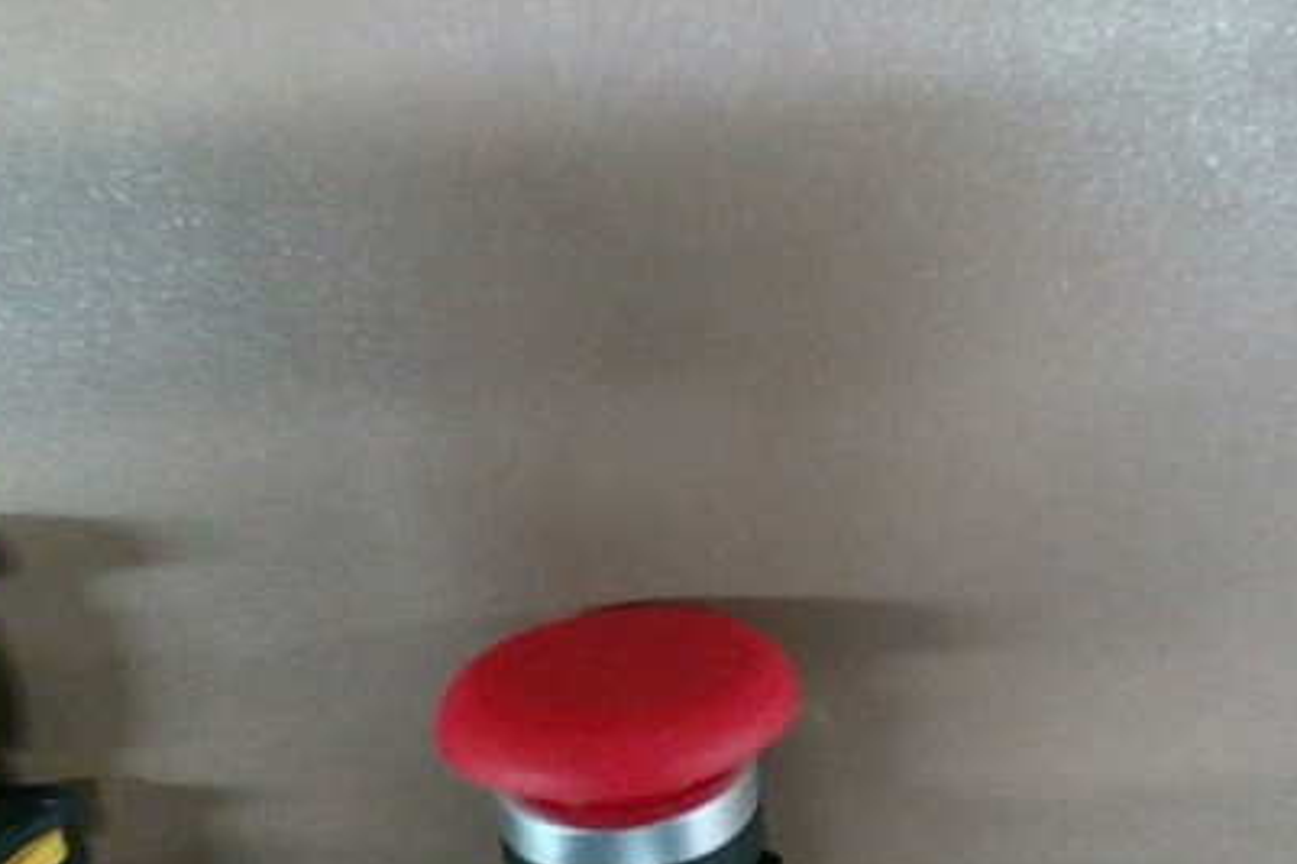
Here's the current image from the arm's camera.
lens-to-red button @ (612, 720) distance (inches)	5.2
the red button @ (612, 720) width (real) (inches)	1.5
